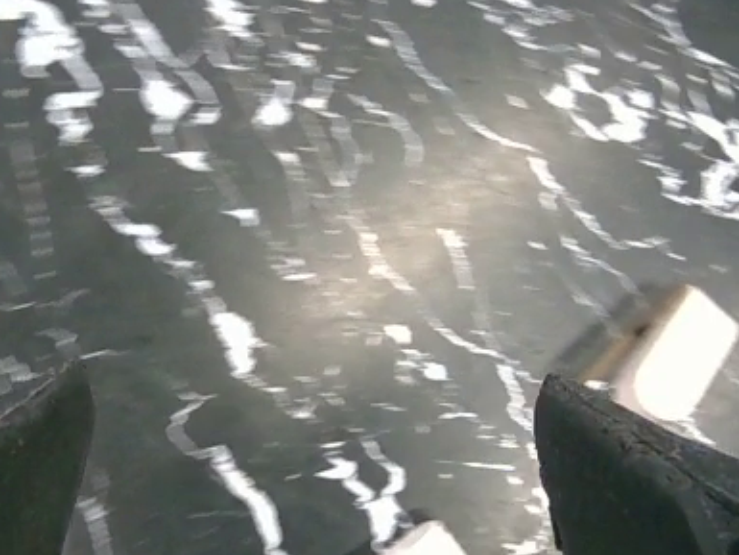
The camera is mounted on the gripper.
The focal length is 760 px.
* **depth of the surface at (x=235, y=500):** 308 millimeters
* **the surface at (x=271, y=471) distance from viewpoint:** 310 millimeters
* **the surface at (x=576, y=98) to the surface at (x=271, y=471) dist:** 206 millimeters
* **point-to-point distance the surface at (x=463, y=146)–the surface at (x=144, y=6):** 155 millimeters
